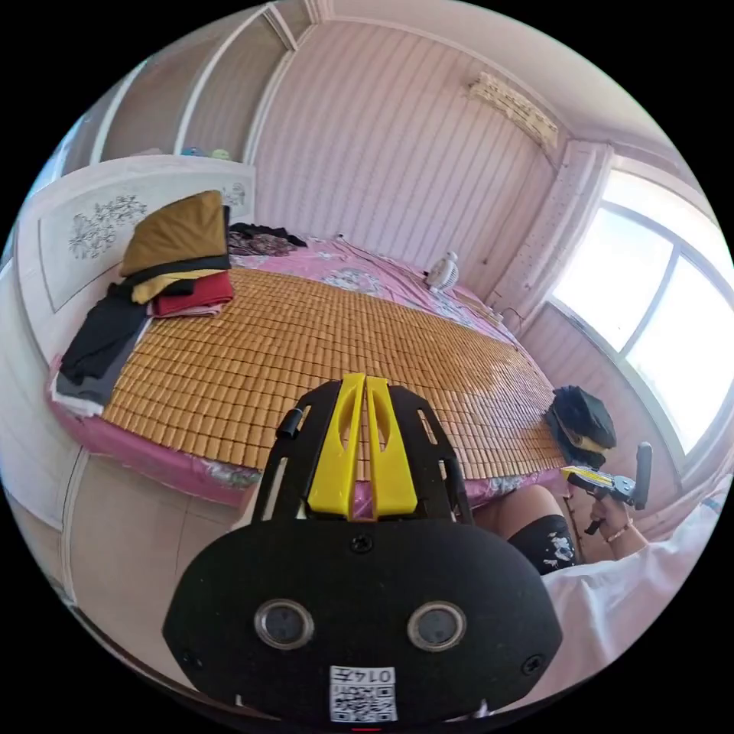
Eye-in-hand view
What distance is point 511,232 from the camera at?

200.9 cm

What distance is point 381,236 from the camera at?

211.0 cm

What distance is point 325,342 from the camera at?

70.2 cm

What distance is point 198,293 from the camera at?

53.5 cm

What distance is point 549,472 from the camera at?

61.6 cm

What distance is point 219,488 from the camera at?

36.0 cm

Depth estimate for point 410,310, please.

116.5 cm

